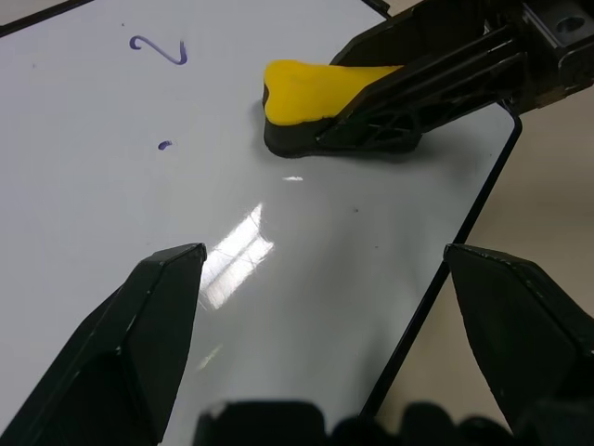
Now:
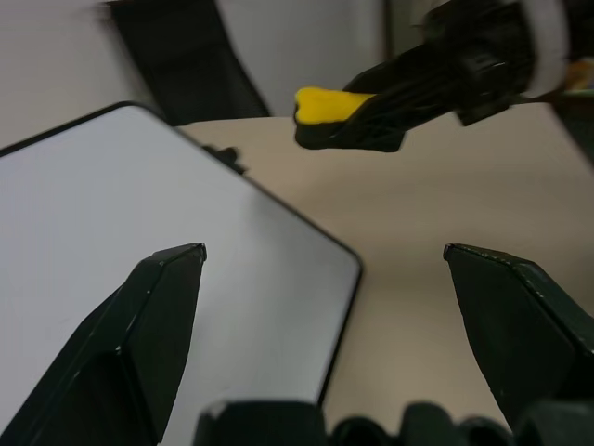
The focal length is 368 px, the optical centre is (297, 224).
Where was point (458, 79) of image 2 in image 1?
moved
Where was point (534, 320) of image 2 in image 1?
on the gripper
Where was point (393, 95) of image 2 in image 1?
moved
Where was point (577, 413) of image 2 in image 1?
on the gripper
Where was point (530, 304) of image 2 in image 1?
on the gripper
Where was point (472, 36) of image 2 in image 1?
out of view
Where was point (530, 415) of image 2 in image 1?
on the gripper
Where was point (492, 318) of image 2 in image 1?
on the gripper
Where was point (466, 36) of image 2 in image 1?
out of view
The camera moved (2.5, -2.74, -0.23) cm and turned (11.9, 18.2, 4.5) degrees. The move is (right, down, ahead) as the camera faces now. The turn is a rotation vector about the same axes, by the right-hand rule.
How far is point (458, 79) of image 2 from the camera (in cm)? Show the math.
In image 1: it moved, so can't triangulate
Estimated depth ≈ 17.1 cm
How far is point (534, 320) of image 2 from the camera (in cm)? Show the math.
In image 1: it moves with the camera, so can't triangulate
Estimated depth ≈ 6.7 cm
